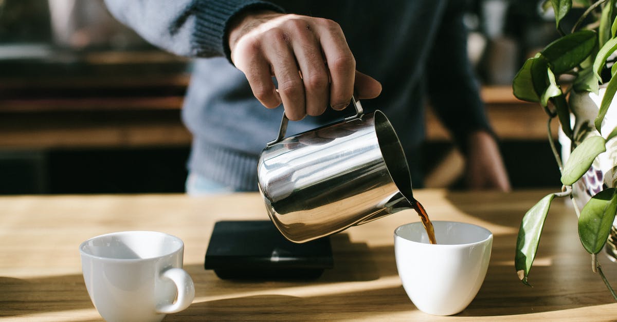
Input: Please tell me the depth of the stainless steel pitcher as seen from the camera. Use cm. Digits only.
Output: 69.1
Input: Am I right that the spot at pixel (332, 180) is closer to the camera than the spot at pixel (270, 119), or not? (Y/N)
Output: Y
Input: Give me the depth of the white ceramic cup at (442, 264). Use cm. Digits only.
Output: 67.4
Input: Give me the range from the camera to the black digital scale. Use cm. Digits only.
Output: 76.0
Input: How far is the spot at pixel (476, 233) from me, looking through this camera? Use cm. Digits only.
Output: 73.6
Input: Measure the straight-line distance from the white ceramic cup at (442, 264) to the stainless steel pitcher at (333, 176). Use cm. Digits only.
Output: 11.3
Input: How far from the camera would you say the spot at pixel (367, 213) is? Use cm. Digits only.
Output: 70.1
